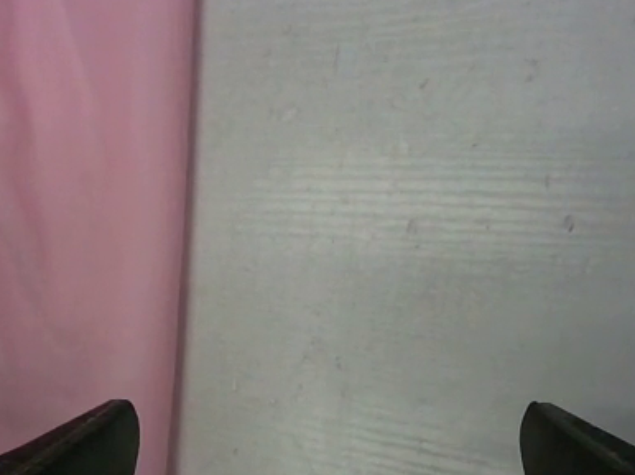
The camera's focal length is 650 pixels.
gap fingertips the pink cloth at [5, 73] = 244 mm
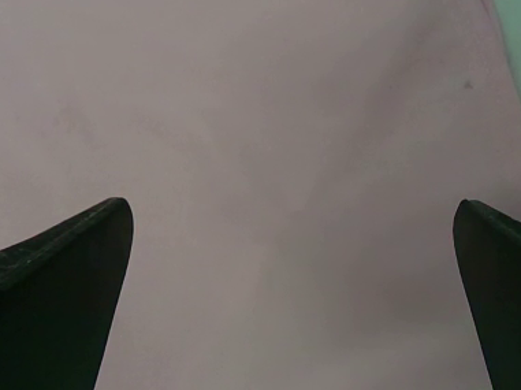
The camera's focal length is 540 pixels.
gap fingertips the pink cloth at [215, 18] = 165 mm
